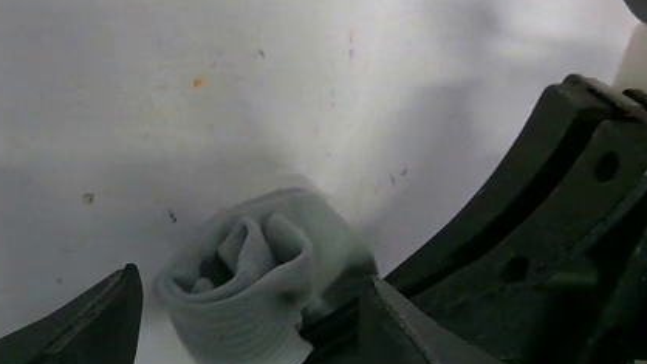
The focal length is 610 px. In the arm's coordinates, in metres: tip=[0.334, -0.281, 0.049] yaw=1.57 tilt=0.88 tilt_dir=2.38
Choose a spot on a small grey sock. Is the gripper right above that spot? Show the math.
Small grey sock: pixel (277, 260)
Where the gripper would land: (172, 246)
Offset right in the image ≈ 0.027 m
Offset up in the image ≈ -0.006 m
Image right, in the arm's axes = (cos(yaw), sin(yaw)) = (cos(1.57), sin(1.57)) = (0.001, 1.000)
Image up, in the arm's axes = (-sin(yaw), cos(yaw)) = (-1.000, 0.001)
Move = offset right · image right + offset up · image up = 0.027 · (0.001, 1.000) + (-0.006) · (-1.000, 0.001) = (0.006, 0.027) m
Target = tip + move = (0.334, -0.281) + (0.006, 0.027) = (0.340, -0.254) m
Distance to move = √(0.006² + 0.027²) = 0.028 m
Lined up (within 0.02 m)? 0.028 ≥ 0.02, so no
